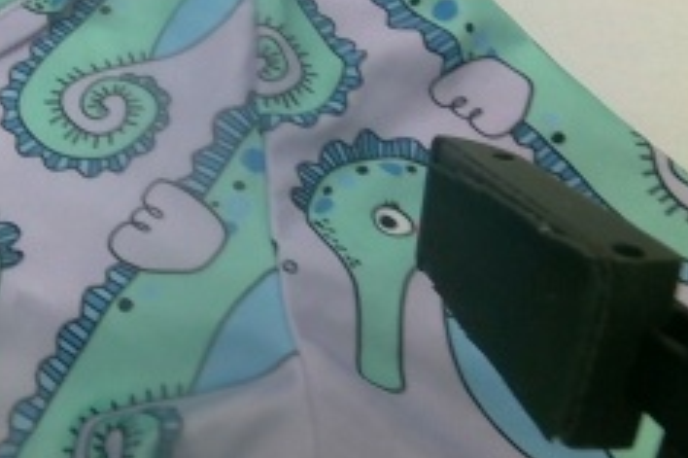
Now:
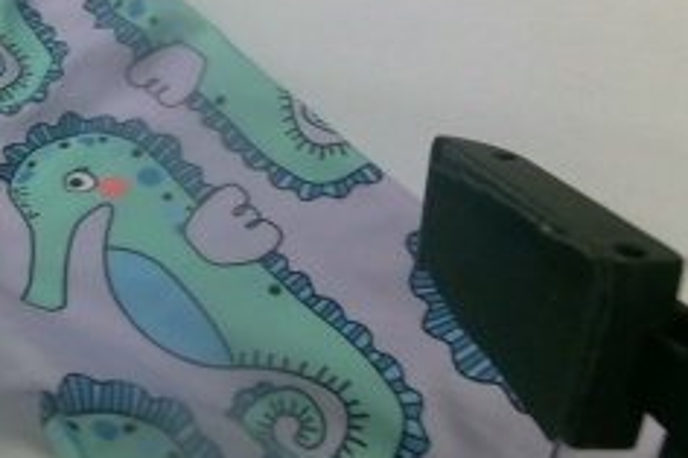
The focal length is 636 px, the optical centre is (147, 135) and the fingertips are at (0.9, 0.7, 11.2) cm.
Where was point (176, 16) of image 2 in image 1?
[491, 23]
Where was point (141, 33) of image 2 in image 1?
[454, 41]
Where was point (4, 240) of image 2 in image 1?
[319, 291]
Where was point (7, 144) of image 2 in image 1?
[299, 162]
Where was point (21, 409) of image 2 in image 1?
out of view
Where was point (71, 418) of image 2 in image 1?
out of view
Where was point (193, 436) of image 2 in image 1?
out of view
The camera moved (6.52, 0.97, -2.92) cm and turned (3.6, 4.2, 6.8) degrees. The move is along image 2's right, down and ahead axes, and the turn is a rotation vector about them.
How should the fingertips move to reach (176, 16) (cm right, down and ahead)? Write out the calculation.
Match in image 1: (491, 23)
Lens distortion: small
With the camera's turn undone = (491, 23) rotated by (-3.6, -4.2, -6.8) degrees = (417, 32)
Parallax in x = 417 - 176 = 241 px
Pixels from centre = 417 - 147 = 270 px
Depth = (focal length * move right - pixels from centre * move ahead) / parallax = (636 * 6.52 - 270 * (-2.92)) / 241 = (4146.72 - (-788.4)) / 241 = 4935.12 / 241 = 20.5 cm
Right of the camera = (x - centre x) * depth / focal length = (176 - 147) * 20.5 / 636 = 0.9 cm
Down from the camera = (y - centre y) * depth / focal length = (16 - 135) * 20.5 / 636 = -3.8 cm
Offset = (right, down, depth) - fingertips = (0.9, -3.8, 20.5) - (0.9, 0.7, 11.2) = (0.0, -4.5, 9.3) cm
Would closing now pinch that exact spot? no
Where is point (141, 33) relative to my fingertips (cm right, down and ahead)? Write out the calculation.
Match in image 1: (454, 41)
Lens distortion: small
With the camera's turn undone = (454, 41) rotated by (-3.6, -4.2, -6.8) degrees = (386, 52)
Parallax in x = 386 - 141 = 245 px
Pixels from centre = 386 - 147 = 239 px
Depth = (focal length * move right - pixels from centre * move ahead) / parallax = (636 * 6.52 - 239 * (-2.92)) / 245 = (4146.72 - (-697.88)) / 245 = 4844.6 / 245 = 19.8 cm
Right of the camera = (x - centre x) * depth / focal length = (141 - 147) * 19.8 / 636 = -0.2 cm
Down from the camera = (y - centre y) * depth / focal length = (33 - 135) * 19.8 / 636 = -3.2 cm
Offset = (right, down, depth) - fingertips = (-0.2, -3.2, 19.8) - (0.9, 0.7, 11.2) = (-1.1, -3.9, 8.6) cm
Would closing now pinch that exact spot? no
